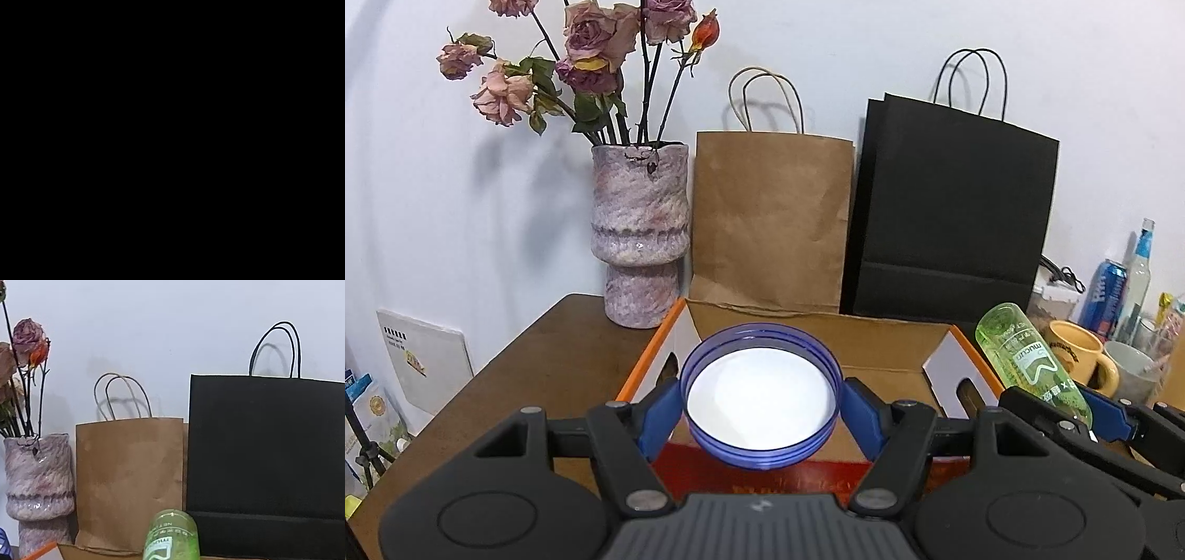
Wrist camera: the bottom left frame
What's the depth of the surface at 90,446 in this frame?
Options: 12.3 inches | 40.1 inches | 6.8 inches | 22.2 inches
22.2 inches
What margin of depth does the surface at 134,287 have over the surface at 181,492?
Options: 2.6 inches | 4.1 inches
4.1 inches
How far does the surface at 106,532 lie from the point of view of this shot?
Options: 20.6 inches | 9.5 inches
20.6 inches
Roughly how far is the surface at 106,532 from the surface at 181,492 in the actual scene?
Options: 28.0 inches | 13.0 inches | 60.5 inches | 6.0 inches
6.0 inches
